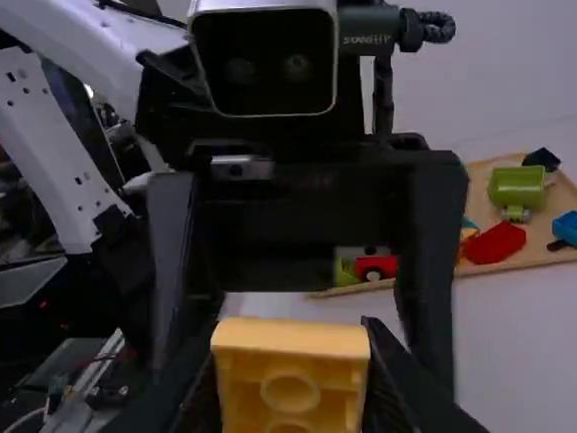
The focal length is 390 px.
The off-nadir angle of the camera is 60 deg.
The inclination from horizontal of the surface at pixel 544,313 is 0 deg.
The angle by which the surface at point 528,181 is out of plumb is 80 deg.
